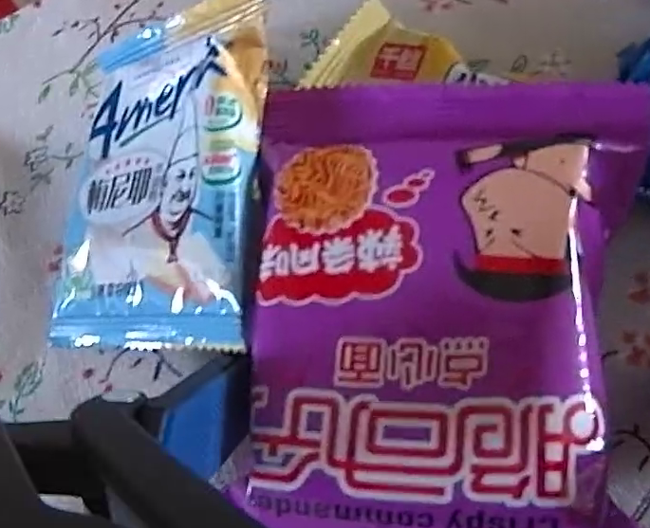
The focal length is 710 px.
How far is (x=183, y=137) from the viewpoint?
0.162 metres

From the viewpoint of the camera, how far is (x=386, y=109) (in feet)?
0.487

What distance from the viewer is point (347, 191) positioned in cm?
14.2

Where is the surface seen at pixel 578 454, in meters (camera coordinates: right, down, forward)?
(0.041, 0.033, 0.109)

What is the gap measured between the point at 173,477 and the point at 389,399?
5.1cm

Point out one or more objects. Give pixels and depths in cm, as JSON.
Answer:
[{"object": "purple packet", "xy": [437, 302], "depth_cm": 12.7}]

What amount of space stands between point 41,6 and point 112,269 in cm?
14.0

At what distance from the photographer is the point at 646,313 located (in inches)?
6.02

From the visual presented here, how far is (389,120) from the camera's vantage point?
0.147m

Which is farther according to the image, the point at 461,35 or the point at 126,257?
the point at 461,35

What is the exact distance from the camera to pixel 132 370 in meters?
0.169

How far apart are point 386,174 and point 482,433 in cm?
5.5

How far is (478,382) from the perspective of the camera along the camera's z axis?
119 mm

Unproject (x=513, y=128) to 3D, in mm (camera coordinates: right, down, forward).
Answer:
(38, -27, 137)

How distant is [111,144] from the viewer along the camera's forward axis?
18.1 cm

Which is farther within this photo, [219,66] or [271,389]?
[219,66]

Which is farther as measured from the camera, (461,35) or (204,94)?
(461,35)

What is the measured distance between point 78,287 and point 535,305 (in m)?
0.114
